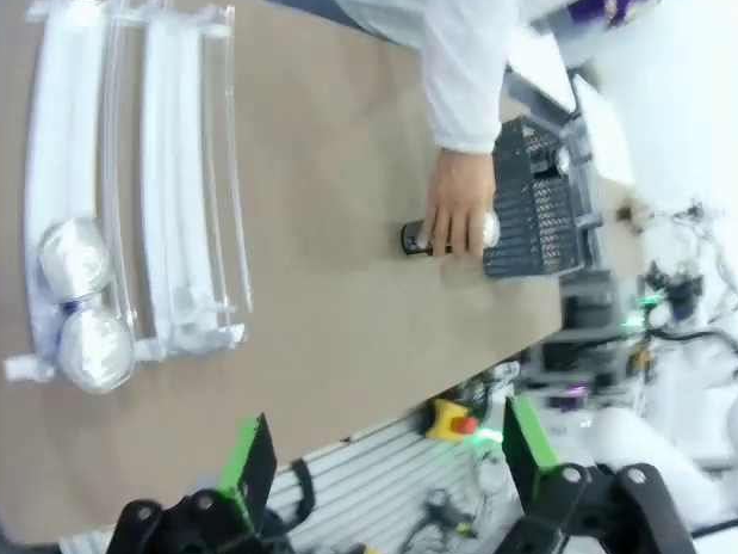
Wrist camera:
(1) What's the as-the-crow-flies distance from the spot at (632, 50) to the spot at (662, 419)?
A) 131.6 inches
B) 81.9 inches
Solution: A) 131.6 inches
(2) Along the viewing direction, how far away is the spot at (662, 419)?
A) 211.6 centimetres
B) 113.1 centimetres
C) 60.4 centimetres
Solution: A) 211.6 centimetres
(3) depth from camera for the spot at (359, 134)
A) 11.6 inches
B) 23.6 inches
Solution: B) 23.6 inches
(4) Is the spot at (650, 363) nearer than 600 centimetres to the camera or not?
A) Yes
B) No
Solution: A) Yes
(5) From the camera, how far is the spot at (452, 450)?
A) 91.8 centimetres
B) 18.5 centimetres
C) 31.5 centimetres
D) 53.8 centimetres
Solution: A) 91.8 centimetres
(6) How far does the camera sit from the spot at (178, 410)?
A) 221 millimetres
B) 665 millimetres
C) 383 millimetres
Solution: C) 383 millimetres
